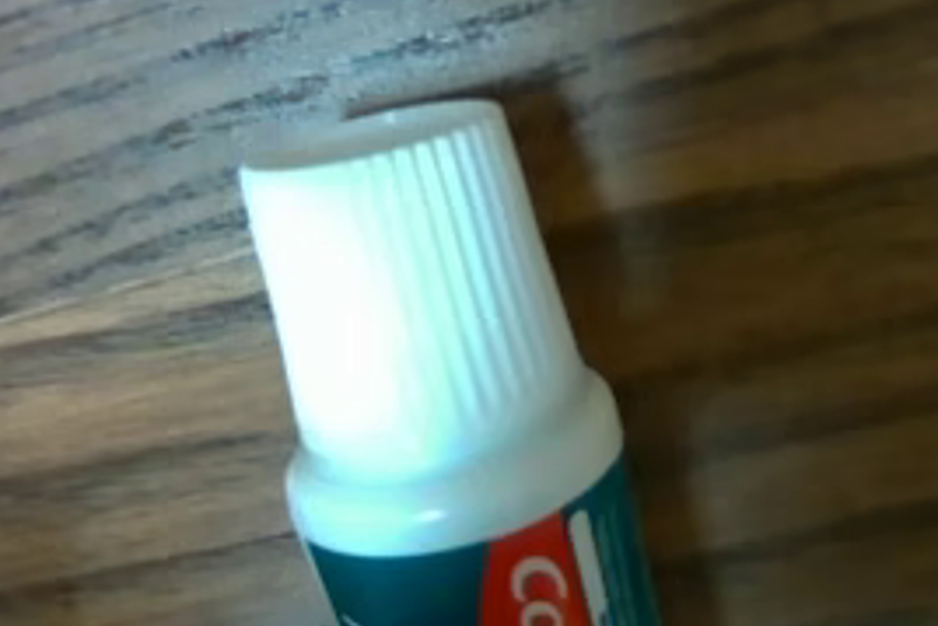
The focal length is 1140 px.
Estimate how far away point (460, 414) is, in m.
0.064
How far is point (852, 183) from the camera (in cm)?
7.9
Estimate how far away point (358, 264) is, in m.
0.061
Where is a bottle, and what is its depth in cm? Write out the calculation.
Position in the image: (463, 515)
Edge pixels: (339, 618), (638, 546)
Size in pixels = √((638 - 339)² + (618 - 546)²) = 308 px
Actual size ≈ 1.9 cm
Depth = focal length · actual size / size in pixels = 1140 · 1.9 / 308 = 7.0 cm
